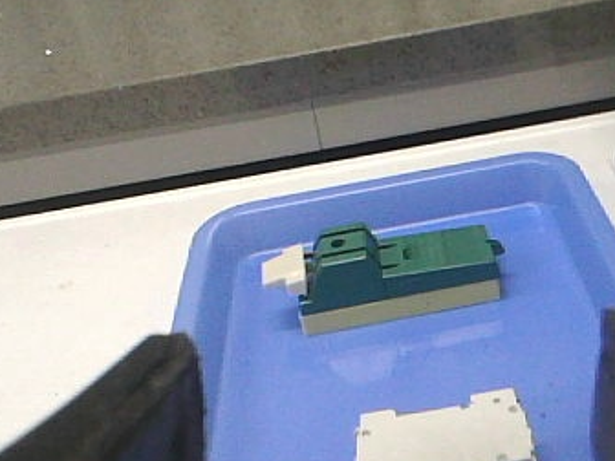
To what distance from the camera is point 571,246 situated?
547 millimetres

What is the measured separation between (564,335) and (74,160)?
1.416 feet

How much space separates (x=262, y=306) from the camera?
1.899 ft

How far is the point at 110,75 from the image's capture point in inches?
28.60

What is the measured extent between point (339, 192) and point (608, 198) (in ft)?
0.609

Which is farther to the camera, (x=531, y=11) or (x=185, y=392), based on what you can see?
(x=531, y=11)

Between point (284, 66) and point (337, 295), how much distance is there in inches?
9.31

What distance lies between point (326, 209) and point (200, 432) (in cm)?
51.0

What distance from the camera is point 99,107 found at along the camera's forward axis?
714mm

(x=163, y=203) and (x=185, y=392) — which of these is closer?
(x=185, y=392)

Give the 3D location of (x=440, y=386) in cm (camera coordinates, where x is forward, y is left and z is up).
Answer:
(47.8, -7.1, -8.3)

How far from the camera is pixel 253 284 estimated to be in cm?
60.3

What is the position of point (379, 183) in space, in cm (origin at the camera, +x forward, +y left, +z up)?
(61.9, -5.0, 3.2)

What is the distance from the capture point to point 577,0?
662 mm

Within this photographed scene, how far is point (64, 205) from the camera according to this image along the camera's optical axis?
77.0cm

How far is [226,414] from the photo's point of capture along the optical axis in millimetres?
501

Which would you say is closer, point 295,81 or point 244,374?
point 244,374

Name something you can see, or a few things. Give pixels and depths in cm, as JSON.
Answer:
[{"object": "blue tray", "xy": [224, 330], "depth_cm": 56.1}]
